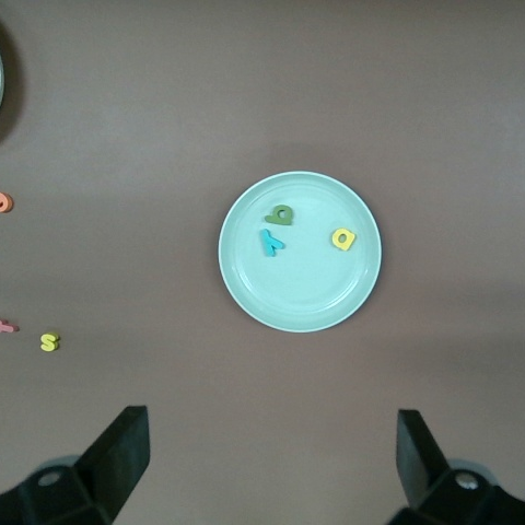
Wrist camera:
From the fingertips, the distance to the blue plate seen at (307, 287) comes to 15 in.
